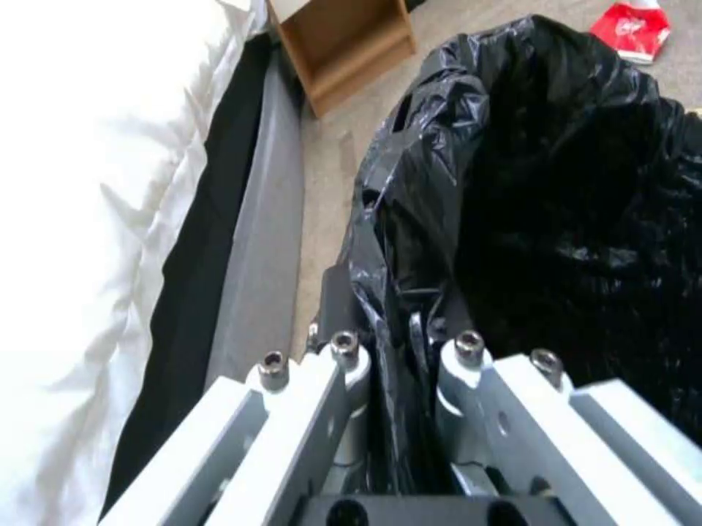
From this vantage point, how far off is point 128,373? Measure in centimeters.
Around 35.0 cm
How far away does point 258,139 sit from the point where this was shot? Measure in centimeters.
Around 95.8 cm
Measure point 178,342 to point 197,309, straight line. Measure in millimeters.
Around 64 mm
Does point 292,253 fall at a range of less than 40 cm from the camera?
No
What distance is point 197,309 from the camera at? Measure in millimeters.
Around 546 mm
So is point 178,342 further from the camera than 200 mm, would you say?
Yes
